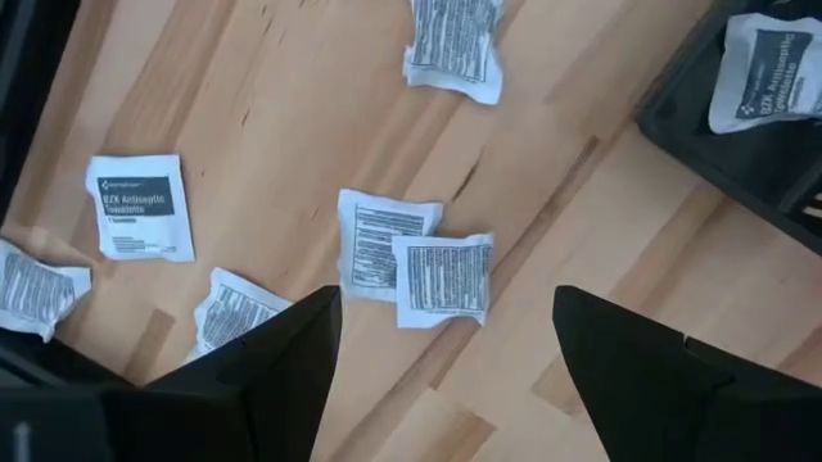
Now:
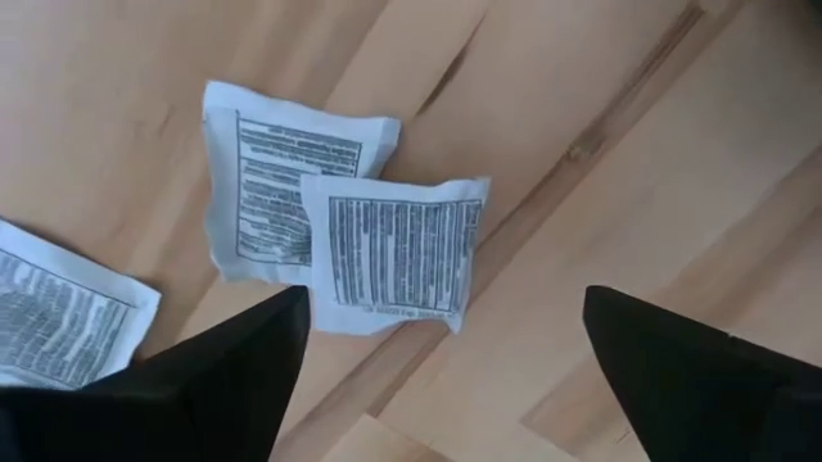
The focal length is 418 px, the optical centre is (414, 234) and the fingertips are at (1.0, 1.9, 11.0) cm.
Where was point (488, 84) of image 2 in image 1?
[490, 181]
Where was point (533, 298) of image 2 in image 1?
[529, 301]
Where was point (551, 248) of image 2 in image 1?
[535, 270]
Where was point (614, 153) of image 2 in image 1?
[563, 215]
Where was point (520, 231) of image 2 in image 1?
[516, 261]
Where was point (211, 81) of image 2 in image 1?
[342, 189]
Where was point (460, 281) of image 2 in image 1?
[482, 290]
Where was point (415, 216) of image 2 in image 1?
[454, 255]
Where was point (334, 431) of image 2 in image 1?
[409, 400]
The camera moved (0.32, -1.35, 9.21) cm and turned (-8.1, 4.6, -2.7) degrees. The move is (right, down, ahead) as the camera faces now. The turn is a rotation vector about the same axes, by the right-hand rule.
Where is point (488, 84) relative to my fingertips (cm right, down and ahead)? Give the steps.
Same point in image 1: (490, 181)
Lens distortion: small
With the camera's turn undone = (490, 181) rotated by (8.1, -4.6, 2.7) degrees = (461, 123)
Shift in y = 123 - 84 = 39 px
Pixels from centre = 123 - 234 = -111 px
Depth = (focal length × move down - pixels from centre × move ahead) / shift = (418 × (-1.35) - (-111) × 9.21) / 39 = (-564.3 - (-1022.31)) / 39 = 458.01 / 39 = 11.7 cm
Right of the camera = (x - centre x) × depth / focal length = (488 - 414) × 11.7 / 418 = 2.1 cm
Down from the camera = (y - centre y) × depth / focal length = (84 - 234) × 11.7 / 418 = -4.2 cm
From the fingertips = (right, down, depth) - fingertips = (2.1, -4.2, 11.7) - (1.0, 1.9, 11.0) = (1.1, -6.1, 0.7) cm
Between the fingers? no
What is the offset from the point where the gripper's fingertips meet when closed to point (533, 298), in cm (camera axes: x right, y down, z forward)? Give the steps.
Same point in image 1: (529, 301)
Lens distortion: small
With the camera's turn undone = (529, 301) rotated by (8.1, -4.6, 2.7) degrees = (491, 245)
Shift in y = 245 - 298 = -53 px
Pixels from centre = 245 - 234 = 11 px
Depth = (focal length × move down - pixels from centre × move ahead) / shift = (418 × (-1.35) - 11 × 9.21) / (-53) = (-564.3 - 101.31) / (-53) = -665.61 / (-53) = 12.6 cm
Right of the camera = (x - centre x) × depth / focal length = (533 - 414) × 12.6 / 418 = 3.6 cm
Down from the camera = (y - centre y) × depth / focal length = (298 - 234) × 12.6 / 418 = 1.9 cm
From the fingertips = (right, down, depth) - fingertips = (3.6, 1.9, 12.6) - (1.0, 1.9, 11.0) = (2.6, 0.0, 1.6) cm
Between the fingers? maybe
